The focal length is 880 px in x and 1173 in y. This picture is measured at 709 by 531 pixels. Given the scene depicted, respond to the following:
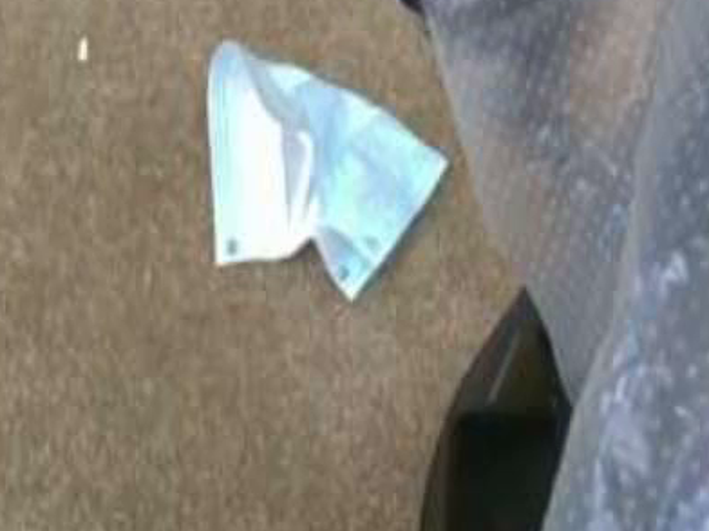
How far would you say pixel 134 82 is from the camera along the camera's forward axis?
20.49 inches

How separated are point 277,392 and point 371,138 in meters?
0.119

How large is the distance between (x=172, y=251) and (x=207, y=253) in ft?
0.057

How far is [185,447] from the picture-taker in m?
0.437

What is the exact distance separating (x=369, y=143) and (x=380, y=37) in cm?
7.3

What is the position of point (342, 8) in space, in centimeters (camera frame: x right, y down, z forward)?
(-0.5, -11.4, 54.7)

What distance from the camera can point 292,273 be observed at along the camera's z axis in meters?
0.475

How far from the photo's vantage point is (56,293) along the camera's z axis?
1.537 ft

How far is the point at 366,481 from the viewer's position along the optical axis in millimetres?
432

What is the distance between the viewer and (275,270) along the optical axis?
475mm

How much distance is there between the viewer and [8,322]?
462 millimetres

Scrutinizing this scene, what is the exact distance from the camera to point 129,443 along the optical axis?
43.8 centimetres

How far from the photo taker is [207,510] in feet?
1.395

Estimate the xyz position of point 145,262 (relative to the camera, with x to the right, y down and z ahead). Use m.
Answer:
(-0.105, 0.000, 0.476)

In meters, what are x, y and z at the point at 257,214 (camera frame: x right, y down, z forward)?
(-0.048, -0.019, 0.475)
